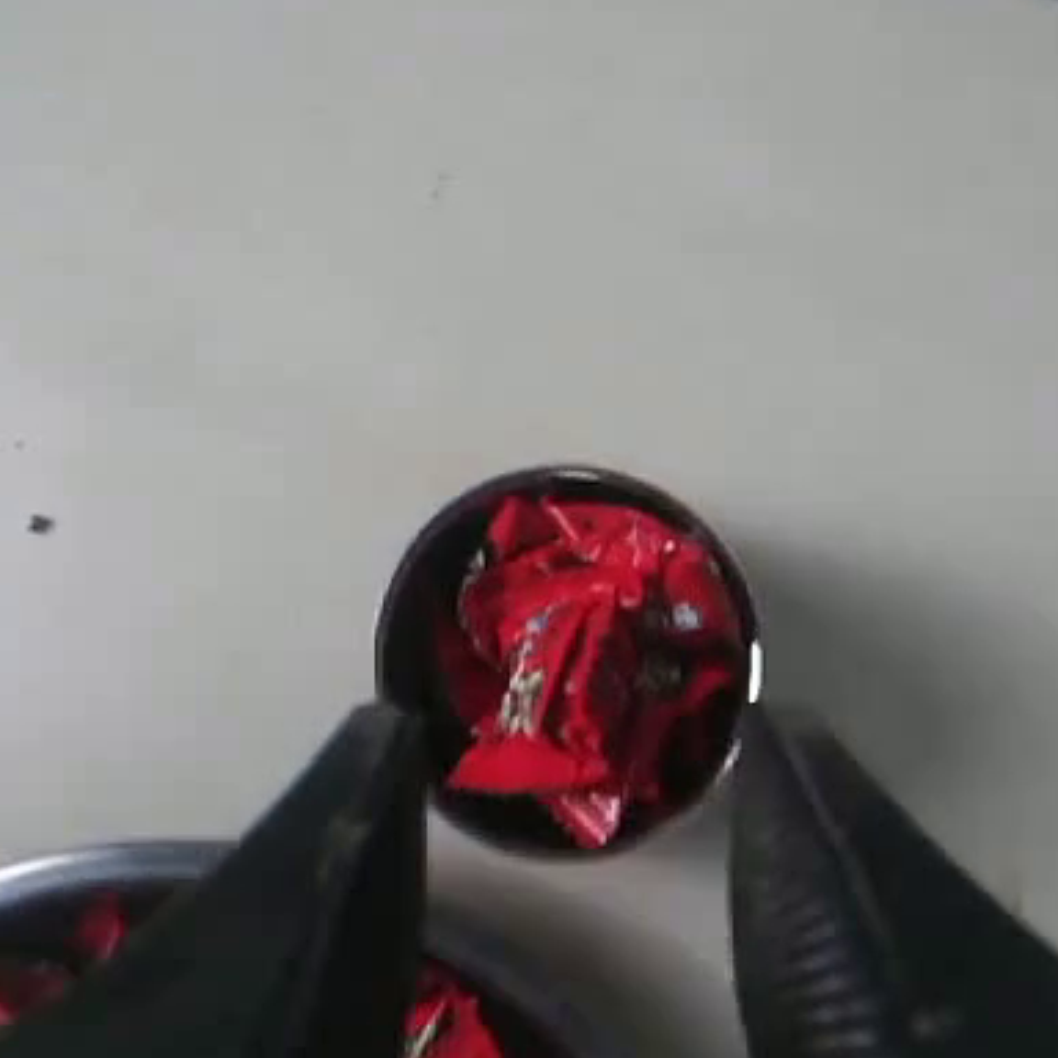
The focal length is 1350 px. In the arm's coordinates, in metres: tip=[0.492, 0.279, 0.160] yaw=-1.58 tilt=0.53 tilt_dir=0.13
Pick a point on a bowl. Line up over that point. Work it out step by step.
Bowl: at (436, 563)
Going straight down, the gripper lands at: (620, 742)
Gap right in the image ≈ -0.033 m
Gap up in the image ≈ 0.030 m
Image right, in the arm's axes = (cos(yaw), sin(yaw)) = (cos(-1.58), sin(-1.58)) = (-0.009, -1.000)
Image up, in the arm's axes = (-sin(yaw), cos(yaw)) = (1.000, -0.009)
Move = gap right × image right + gap up × image up = -0.033 × (-0.009, -1.000) + 0.030 × (1.000, -0.009) = (0.030, 0.033) m
New position = tip + move = (0.492, 0.279) + (0.030, 0.033) = (0.522, 0.312) m
Length of the move = √(0.030² + 0.033²) = 0.045 m
Lined up before moving (within 0.02 m)? 0.045 ≥ 0.02, so no
